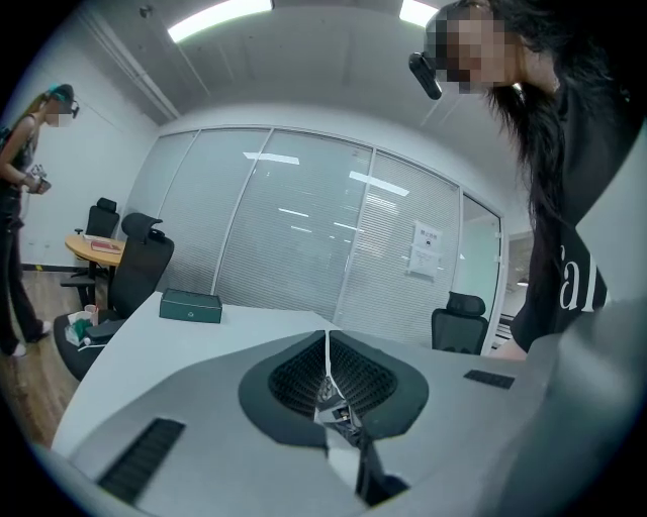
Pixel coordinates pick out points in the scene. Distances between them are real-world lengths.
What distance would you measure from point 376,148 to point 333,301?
1509 mm

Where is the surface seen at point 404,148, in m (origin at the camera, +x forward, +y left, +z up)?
(1.322, -0.862, 1.176)

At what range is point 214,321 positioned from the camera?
0.50 meters

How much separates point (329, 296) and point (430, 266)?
3.152 feet

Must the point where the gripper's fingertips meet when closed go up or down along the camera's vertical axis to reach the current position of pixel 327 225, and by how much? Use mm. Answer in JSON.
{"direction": "up", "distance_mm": 319}

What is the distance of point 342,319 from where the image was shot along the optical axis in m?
1.18

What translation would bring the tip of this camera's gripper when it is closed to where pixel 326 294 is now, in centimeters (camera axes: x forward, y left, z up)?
(108.1, -0.4, -23.7)

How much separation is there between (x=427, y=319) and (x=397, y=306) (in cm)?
35.8

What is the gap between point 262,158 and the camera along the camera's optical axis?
49.74 inches

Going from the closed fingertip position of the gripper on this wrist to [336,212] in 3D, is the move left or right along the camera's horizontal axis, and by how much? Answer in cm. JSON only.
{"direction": "right", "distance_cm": 8.9}

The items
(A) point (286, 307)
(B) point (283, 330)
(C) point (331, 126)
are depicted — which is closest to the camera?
(B) point (283, 330)

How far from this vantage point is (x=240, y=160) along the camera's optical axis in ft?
4.13

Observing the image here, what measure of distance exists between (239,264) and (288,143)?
48.90 inches

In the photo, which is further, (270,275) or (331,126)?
(331,126)

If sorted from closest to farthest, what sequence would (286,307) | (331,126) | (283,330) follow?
(283,330), (286,307), (331,126)

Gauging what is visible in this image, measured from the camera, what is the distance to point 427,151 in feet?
4.37

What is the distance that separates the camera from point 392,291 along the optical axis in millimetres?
1210

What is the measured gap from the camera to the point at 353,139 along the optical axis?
4.195 feet

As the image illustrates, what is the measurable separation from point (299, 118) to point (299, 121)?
0.05m

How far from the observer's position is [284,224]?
1.22 metres

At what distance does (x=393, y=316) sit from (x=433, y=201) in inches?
46.54

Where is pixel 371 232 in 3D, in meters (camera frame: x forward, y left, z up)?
(1.238, -0.394, 0.212)

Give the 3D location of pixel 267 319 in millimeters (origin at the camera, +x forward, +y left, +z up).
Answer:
(724, 293, -317)

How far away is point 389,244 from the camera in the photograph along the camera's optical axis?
1237 millimetres

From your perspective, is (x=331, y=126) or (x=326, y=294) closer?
(x=326, y=294)

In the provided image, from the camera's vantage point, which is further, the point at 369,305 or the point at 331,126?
the point at 331,126

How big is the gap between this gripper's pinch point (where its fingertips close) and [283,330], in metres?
0.65
